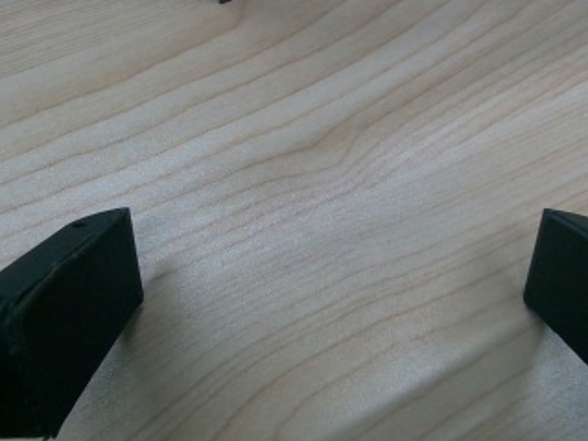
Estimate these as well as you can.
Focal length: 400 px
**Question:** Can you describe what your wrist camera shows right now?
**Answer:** I see a pale surface with a wavy wood-grain pattern filling most of the view. My two dark gripper fingers come in from the left and right edges, with nothing held between them. A small bit of something dark is just visible at the top edge.

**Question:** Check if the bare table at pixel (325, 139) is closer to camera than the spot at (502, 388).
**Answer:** Nope.

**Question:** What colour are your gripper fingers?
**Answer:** Black, or very dark

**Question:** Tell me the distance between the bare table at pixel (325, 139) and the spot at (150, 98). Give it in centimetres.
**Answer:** Approximately 6.5cm.

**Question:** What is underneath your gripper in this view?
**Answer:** A surface with a wood-grain pattern

